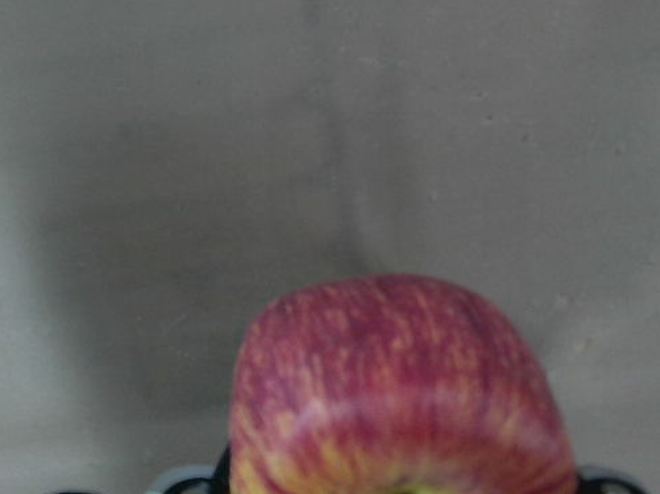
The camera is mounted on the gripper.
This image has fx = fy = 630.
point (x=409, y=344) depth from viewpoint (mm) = 108
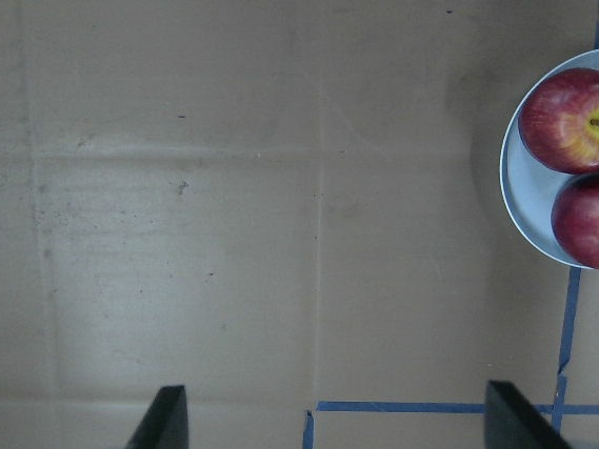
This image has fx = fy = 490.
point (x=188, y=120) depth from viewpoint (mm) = 411
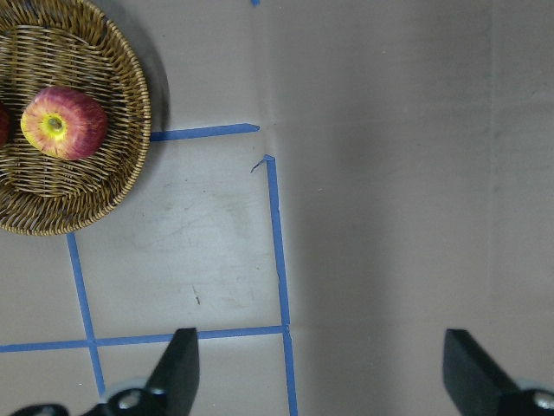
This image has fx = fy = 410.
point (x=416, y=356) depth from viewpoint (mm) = 488
